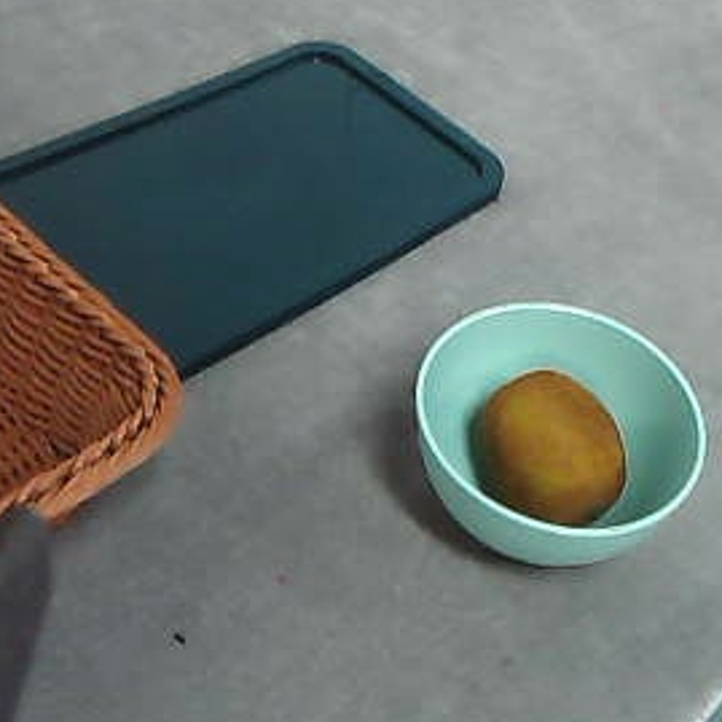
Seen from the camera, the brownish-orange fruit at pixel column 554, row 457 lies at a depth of 49 cm.
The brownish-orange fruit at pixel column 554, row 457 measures 6 cm across.
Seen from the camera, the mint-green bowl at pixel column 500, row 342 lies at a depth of 53 cm.
